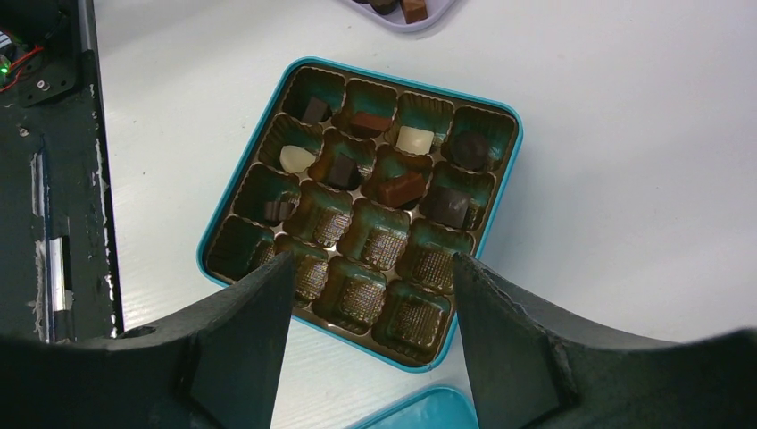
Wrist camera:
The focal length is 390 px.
Going from the lilac tray at (x=393, y=21) to the teal box at (x=374, y=249), what are the camera-frame left/right, up/down and forward/back distances?
(a) left 1.7 centimeters, then up 20.5 centimeters, then back 6.2 centimeters
(b) left 1.7 centimeters, then down 20.5 centimeters, then back 6.2 centimeters
-> b
Does the teal box at (x=374, y=249) come in wider than 10 centimeters?
(a) Yes
(b) No
-> a
